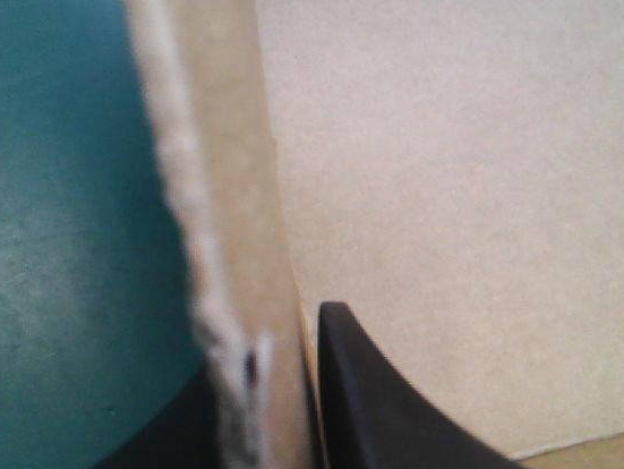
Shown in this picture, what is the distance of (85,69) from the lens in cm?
12.6

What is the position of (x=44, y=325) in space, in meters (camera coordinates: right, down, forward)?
(-0.073, 0.025, 0.154)

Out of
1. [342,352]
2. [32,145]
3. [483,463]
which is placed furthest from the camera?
[32,145]

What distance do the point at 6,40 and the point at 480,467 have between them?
0.436ft

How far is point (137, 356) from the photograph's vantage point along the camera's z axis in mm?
160

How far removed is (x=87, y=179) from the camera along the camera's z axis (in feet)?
0.436

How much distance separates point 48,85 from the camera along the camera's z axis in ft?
0.416

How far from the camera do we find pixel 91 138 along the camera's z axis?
13.0 centimetres

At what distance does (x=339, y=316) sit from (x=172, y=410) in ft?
0.132

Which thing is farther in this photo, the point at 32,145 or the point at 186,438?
the point at 32,145

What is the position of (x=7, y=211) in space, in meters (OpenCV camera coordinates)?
(-0.078, -0.006, 0.142)

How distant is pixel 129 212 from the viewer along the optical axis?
5.35 inches

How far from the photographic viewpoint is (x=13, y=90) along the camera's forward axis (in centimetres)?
12.8

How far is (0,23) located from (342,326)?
0.106 meters

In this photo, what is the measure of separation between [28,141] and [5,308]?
0.049 m

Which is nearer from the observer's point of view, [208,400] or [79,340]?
[208,400]

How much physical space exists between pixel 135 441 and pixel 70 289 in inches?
3.61

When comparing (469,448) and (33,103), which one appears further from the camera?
(33,103)

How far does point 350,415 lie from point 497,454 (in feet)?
0.065

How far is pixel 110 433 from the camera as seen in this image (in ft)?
0.550

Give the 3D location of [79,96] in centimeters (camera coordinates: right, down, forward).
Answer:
(-5.4, -3.2, 12.7)

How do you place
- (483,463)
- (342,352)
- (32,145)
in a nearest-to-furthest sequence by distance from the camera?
1. (483,463)
2. (342,352)
3. (32,145)

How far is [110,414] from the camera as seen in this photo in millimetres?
166
